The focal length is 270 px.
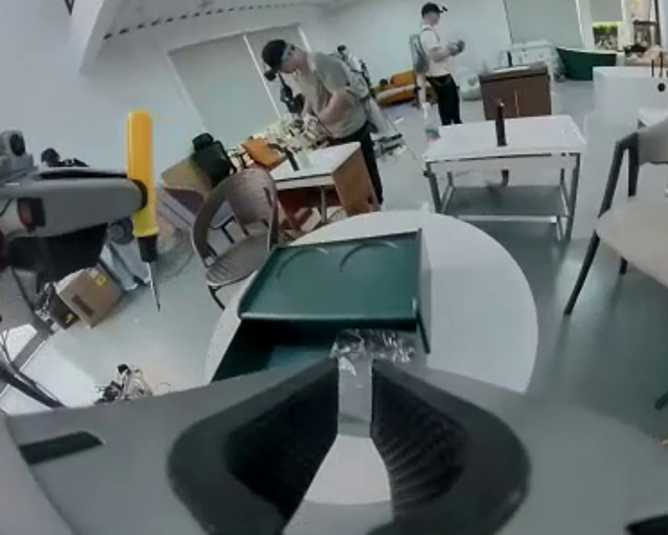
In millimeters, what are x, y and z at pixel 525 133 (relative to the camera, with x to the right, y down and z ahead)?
(861, -587, 950)

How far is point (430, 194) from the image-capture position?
7.544ft

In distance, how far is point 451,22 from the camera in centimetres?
377.9

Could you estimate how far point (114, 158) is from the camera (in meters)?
2.80

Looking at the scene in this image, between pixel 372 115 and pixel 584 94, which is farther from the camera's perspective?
pixel 584 94

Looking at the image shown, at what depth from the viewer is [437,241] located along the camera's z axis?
442mm

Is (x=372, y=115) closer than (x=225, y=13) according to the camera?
Yes

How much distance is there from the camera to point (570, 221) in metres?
0.98

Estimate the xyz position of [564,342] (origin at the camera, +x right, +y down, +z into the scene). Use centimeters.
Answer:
(80.6, 29.3, 76.7)

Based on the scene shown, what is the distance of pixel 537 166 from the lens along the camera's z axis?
0.90 meters

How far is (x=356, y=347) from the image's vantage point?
32.1 cm

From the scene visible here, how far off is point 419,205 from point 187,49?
4.22 m

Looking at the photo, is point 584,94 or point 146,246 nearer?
point 146,246

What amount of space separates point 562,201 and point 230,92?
490.5 centimetres

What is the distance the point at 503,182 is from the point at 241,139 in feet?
14.56

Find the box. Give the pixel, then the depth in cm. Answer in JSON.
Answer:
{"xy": [338, 282], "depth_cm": 35.0}

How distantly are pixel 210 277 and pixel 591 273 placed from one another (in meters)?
1.70

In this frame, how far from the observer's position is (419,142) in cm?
325.8
